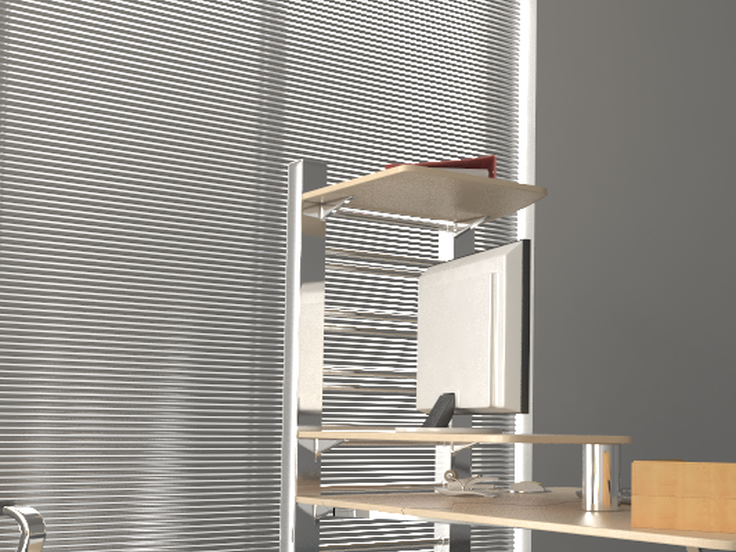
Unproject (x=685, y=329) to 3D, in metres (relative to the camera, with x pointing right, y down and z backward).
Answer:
(1.32, 0.22, -5.01)

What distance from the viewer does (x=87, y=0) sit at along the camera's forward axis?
3.84m

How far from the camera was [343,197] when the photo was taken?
302 cm

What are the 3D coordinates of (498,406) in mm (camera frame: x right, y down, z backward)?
(279, 278, -2599)

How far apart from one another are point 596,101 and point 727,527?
3.09 m

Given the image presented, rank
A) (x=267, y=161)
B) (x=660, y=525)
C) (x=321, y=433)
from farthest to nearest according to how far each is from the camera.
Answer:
(x=267, y=161)
(x=321, y=433)
(x=660, y=525)

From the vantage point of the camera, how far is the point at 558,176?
4701mm

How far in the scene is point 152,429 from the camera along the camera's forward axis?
150 inches

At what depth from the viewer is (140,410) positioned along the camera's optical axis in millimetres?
3800

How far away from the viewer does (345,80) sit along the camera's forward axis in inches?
169

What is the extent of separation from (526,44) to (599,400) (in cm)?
141

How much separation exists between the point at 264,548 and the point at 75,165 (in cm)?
133

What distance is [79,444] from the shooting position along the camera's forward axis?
3.69 meters

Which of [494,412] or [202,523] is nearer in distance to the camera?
[494,412]

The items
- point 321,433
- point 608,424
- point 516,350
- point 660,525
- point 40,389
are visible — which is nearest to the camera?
point 660,525

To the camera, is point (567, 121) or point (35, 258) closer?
point (35, 258)

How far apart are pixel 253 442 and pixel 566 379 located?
51.4 inches

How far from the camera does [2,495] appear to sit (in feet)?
11.7

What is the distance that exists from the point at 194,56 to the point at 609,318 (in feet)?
6.20

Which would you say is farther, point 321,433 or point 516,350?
point 321,433

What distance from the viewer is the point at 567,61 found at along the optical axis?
4.78 m

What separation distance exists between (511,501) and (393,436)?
1.21 ft

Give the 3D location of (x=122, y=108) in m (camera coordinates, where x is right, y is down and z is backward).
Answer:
(-0.74, -0.50, -3.86)
